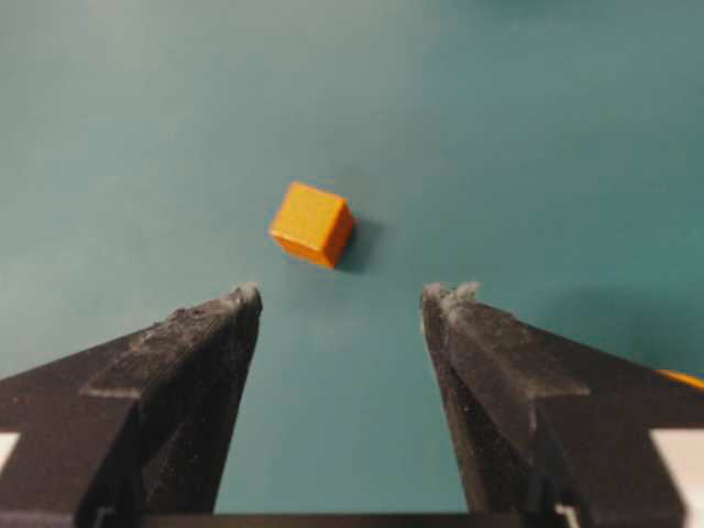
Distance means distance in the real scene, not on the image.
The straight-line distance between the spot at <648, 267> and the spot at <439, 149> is 0.10 m.
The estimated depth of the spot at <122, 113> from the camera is 0.35 m.
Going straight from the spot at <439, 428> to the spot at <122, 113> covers 0.21 m.
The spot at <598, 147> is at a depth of 0.31 m.
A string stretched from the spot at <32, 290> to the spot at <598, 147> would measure 0.26 m.
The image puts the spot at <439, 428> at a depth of 0.28 m.
